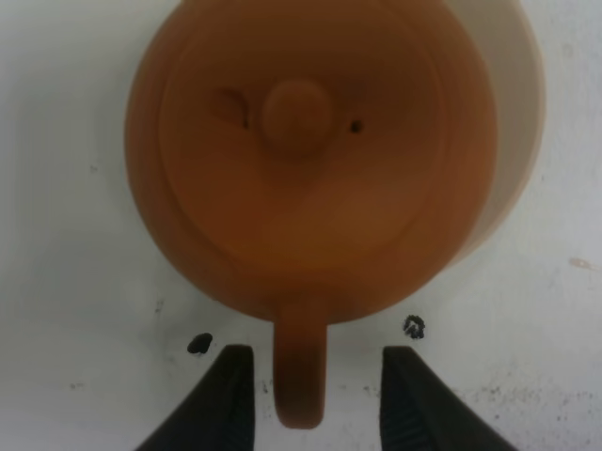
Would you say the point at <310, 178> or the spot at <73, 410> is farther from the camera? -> the spot at <73, 410>
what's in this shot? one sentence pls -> A round brown object with a raised knob in the middle and a narrow piece sticking out between two dark gripper fingers, with a pale round item partly behind it on a whitish surface.
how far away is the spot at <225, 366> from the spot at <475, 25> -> 4.6 inches
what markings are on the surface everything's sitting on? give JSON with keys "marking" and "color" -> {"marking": "scattered specks and blotches", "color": "dark"}
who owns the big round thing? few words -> Can't tell from the photo.
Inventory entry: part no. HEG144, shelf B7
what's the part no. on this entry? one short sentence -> The part number is HEG144.
